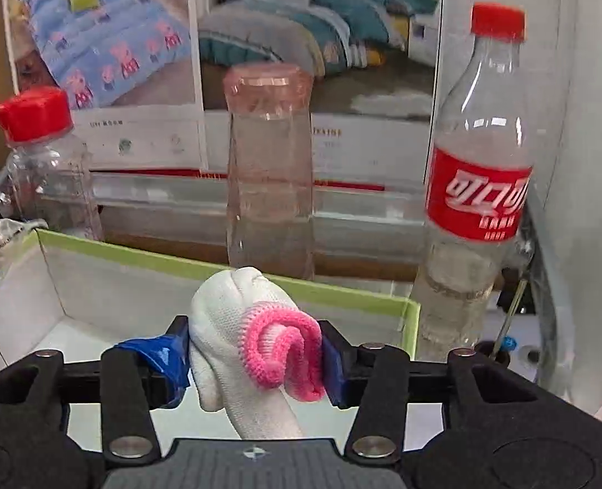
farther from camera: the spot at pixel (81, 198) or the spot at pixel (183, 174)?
I'd go with the spot at pixel (183, 174).

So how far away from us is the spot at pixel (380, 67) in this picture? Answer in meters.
The depth is 0.305 meters.

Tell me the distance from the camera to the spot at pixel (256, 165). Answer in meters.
Looks like 0.240 meters.

